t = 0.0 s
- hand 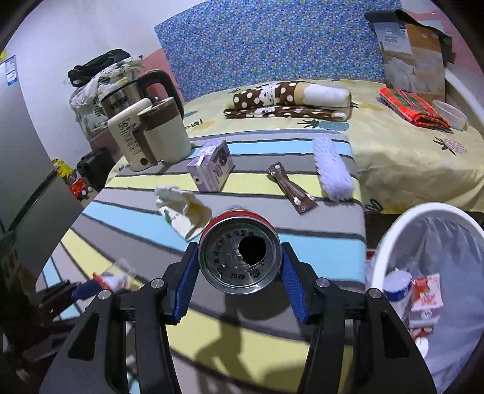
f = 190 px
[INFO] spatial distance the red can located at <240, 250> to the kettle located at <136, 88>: 442 millimeters
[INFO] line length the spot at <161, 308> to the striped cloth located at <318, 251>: 147 millimeters
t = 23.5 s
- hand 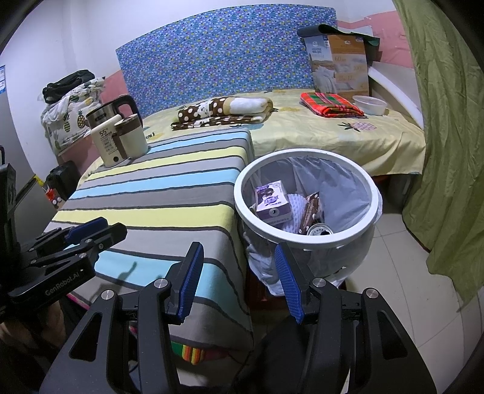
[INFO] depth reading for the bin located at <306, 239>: 202 millimeters
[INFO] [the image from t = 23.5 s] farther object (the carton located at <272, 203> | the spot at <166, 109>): The spot at <166, 109>
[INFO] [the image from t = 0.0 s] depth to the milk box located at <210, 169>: 249 millimeters
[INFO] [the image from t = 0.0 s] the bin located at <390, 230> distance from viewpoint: 140 millimeters
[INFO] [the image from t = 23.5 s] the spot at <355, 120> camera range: 690 millimeters
